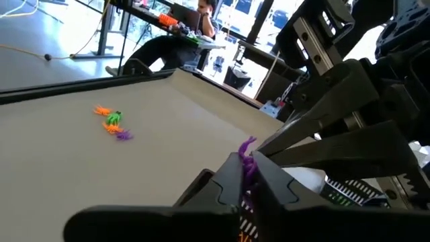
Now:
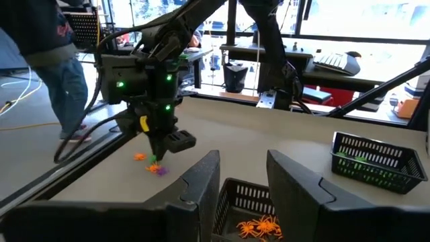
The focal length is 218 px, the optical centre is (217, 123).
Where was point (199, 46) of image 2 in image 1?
[213, 38]
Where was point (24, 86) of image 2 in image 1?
[16, 5]
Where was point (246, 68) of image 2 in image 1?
[248, 79]
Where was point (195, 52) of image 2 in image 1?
[207, 42]
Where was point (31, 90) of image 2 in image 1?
[22, 12]
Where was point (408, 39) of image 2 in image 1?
hidden
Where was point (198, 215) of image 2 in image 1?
on the gripper
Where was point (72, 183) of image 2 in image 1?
[11, 107]
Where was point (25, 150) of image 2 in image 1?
out of view
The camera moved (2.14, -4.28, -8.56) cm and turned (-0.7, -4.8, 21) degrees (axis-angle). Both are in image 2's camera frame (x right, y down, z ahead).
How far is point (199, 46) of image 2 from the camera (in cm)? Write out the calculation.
Same point in image 1: (213, 38)
Lens distortion: small
Without the rotation = (213, 38) rotated by (0.7, 4.8, -21) degrees = (200, 39)
Shift in y = 39 - 46 = -7 px, too small to triangulate
Depth by eye ≈ 246.3 cm
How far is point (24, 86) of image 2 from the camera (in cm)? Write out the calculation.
Same point in image 1: (16, 5)
Lens distortion: small
Without the rotation = (16, 5) rotated by (0.7, 4.8, -21) degrees = (20, 82)
Shift in x = 20 - 24 = -4 px, too small to triangulate
Depth by eye ≈ 329.4 cm
